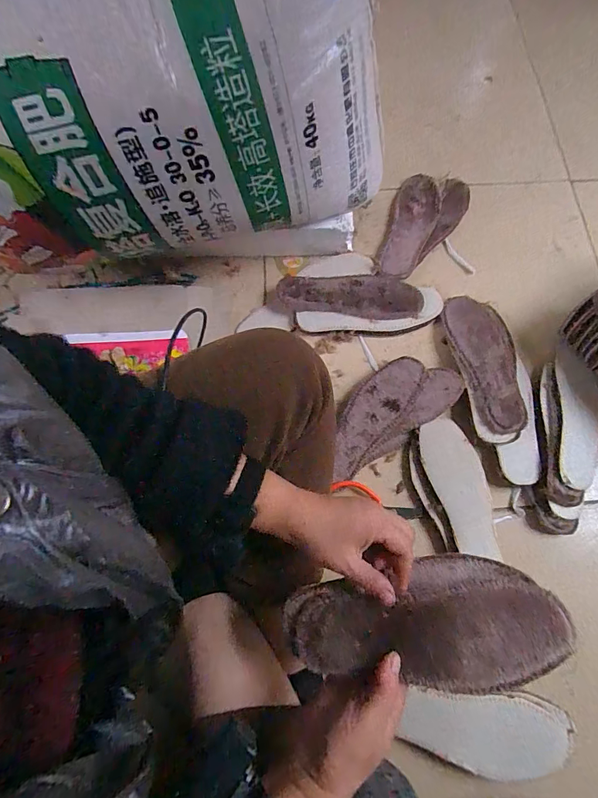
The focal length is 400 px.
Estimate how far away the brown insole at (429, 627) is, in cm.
35.7
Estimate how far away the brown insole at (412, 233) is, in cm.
73.2
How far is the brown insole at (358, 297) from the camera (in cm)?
68.0
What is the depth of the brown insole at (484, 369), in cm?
63.3
